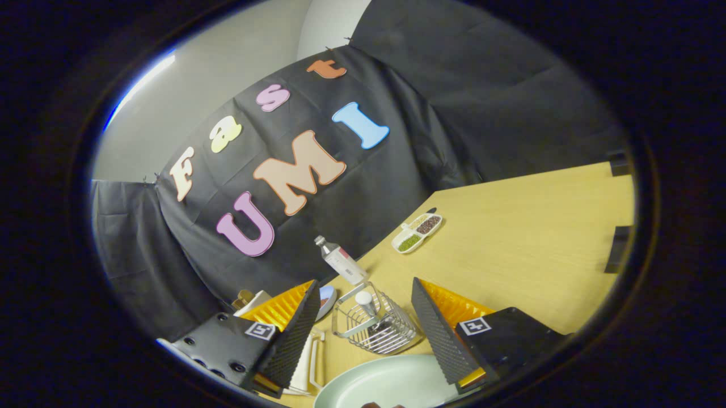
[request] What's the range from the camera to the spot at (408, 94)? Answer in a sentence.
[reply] The range from the camera to the spot at (408, 94) is 721 mm.
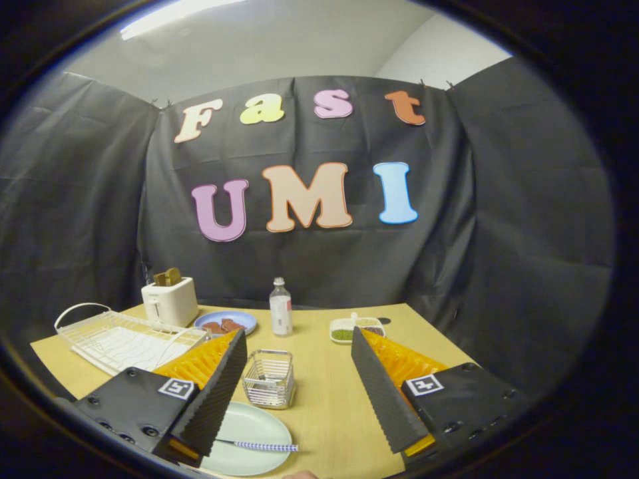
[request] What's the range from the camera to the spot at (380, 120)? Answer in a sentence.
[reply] The range from the camera to the spot at (380, 120) is 834 mm.
